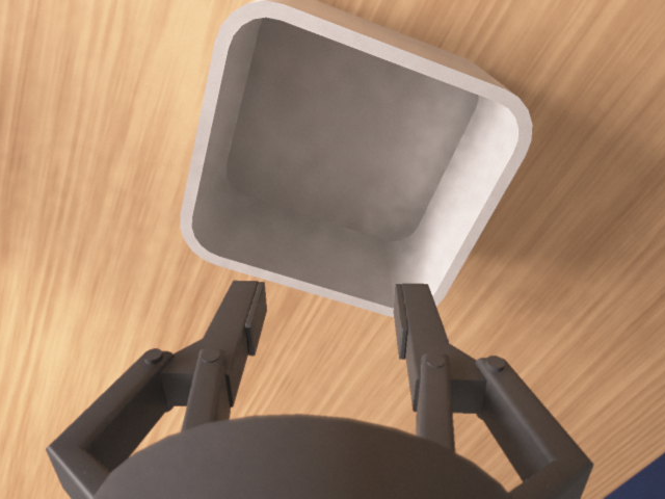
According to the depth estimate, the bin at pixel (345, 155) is 30.4 cm from the camera.
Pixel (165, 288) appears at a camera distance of 36.6 cm.
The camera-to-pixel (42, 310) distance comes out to 38.1 cm.
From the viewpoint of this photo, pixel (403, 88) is 28.2 cm away.
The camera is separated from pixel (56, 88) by 29.3 cm.
